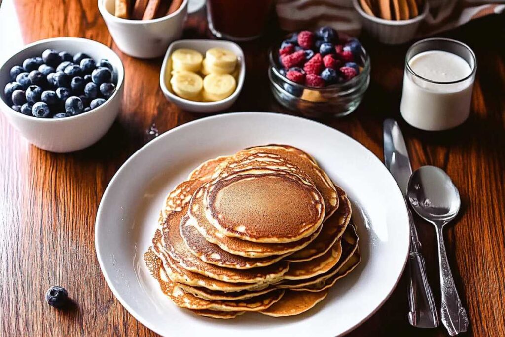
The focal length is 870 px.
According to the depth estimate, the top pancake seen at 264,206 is 28.9 inches from the camera.
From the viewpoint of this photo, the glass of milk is 32.5 inches away.
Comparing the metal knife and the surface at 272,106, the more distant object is the surface at 272,106.
